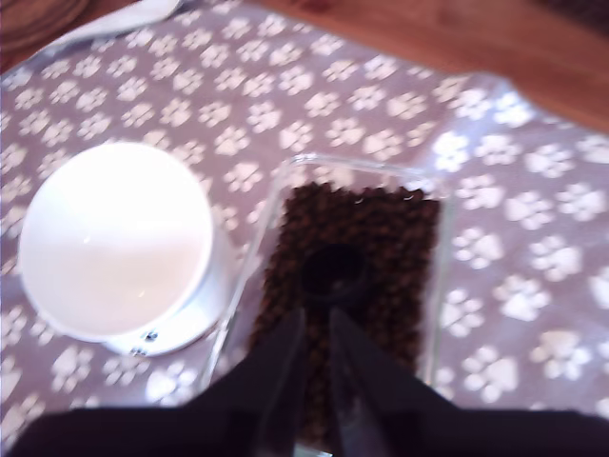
The spot at (304, 298): less than 10 centimetres from camera? (Y/N)
N
Looking at this photo, what's the depth of the spot at (19, 316)? Report lengths in cm. Number only.
33.8
In terms of distance to the camera, which is greater: the spot at (521, 246) or the spot at (247, 385)?
spot at (521, 246)
In this picture, how far from the camera is the spot at (19, 417)? Report lengths in cm. Number only.
29.7
